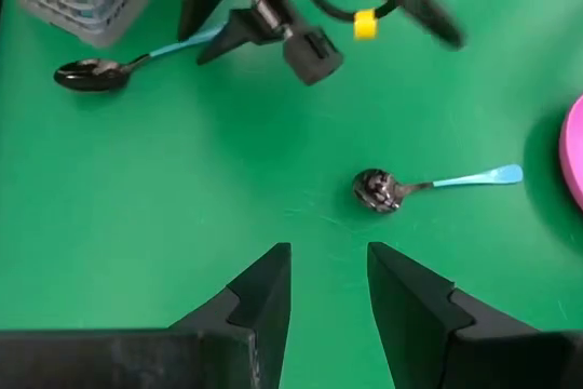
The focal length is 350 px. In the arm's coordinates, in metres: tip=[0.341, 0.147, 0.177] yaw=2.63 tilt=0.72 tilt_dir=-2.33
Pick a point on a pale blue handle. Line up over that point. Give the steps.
Pale blue handle: pixel (509, 174)
Where the gripper would land: (272, 297)
Offset right in the image ≈ 0.239 m
Offset up in the image ≈ 0.122 m
Image right, in the arm's axes = (cos(yaw), sin(yaw)) = (cos(2.63), sin(2.63)) = (-0.872, 0.490)
Image up, in the arm's axes = (-sin(yaw), cos(yaw)) = (-0.490, -0.872)
Move = offset right · image right + offset up · image up = 0.239 · (-0.872, 0.490) + 0.122 · (-0.490, -0.872) = (-0.268, 0.011) m
New position = tip + move = (0.341, 0.147) + (-0.268, 0.011) = (0.073, 0.158) m
Distance to move = √((-0.268)² + 0.011²) = 0.268 m
Lined up before moving (within 0.02 m)? 0.268 ≥ 0.02, so no
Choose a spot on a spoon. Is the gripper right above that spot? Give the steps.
Spoon: pixel (381, 193)
Where the gripper would land: (272, 297)
Offset right in the image ≈ 0.086 m
Offset up in the image ≈ 0.083 m
Image right, in the arm's axes = (cos(yaw), sin(yaw)) = (cos(2.63), sin(2.63)) = (-0.872, 0.490)
Image up, in the arm's axes = (-sin(yaw), cos(yaw)) = (-0.490, -0.872)
Move = offset right · image right + offset up · image up = 0.086 · (-0.872, 0.490) + 0.083 · (-0.490, -0.872) = (-0.116, -0.030) m
New position = tip + move = (0.341, 0.147) + (-0.116, -0.030) = (0.225, 0.117) m
Distance to move = √((-0.116)² + (-0.030)²) = 0.120 m
Lined up (within 0.02 m)? 0.120 ≥ 0.02, so no
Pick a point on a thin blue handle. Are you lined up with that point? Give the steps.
Thin blue handle: pixel (179, 44)
Where the gripper would land: (272, 297)
Offset right in the image ≈ -0.092 m
Offset up in the image ≈ 0.218 m
Image right, in the arm's axes = (cos(yaw), sin(yaw)) = (cos(2.63), sin(2.63)) = (-0.872, 0.490)
Image up, in the arm's axes = (-sin(yaw), cos(yaw)) = (-0.490, -0.872)
Move = offset right · image right + offset up · image up = -0.092 · (-0.872, 0.490) + 0.218 · (-0.490, -0.872) = (-0.027, -0.235) m
New position = tip + move = (0.341, 0.147) + (-0.027, -0.235) = (0.314, -0.088) m
Distance to move = √((-0.027)² + (-0.235)²) = 0.237 m
Lined up (within 0.02 m)? 0.237 ≥ 0.02, so no
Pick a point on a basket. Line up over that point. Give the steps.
Basket: pixel (96, 19)
Where the gripper would land: (272, 297)
Offset right in the image ≈ -0.152 m
Offset up in the image ≈ 0.211 m
Image right, in the arm's axes = (cos(yaw), sin(yaw)) = (cos(2.63), sin(2.63)) = (-0.872, 0.490)
Image up, in the arm's axes = (-sin(yaw), cos(yaw)) = (-0.490, -0.872)
Move = offset right · image right + offset up · image up = -0.152 · (-0.872, 0.490) + 0.211 · (-0.490, -0.872) = (0.029, -0.258) m
New position = tip + move = (0.341, 0.147) + (0.029, -0.258) = (0.370, -0.111) m
Distance to move = √(0.029² + (-0.258)²) = 0.260 m
Lined up before moving (within 0.02 m)? 0.260 ≥ 0.02, so no
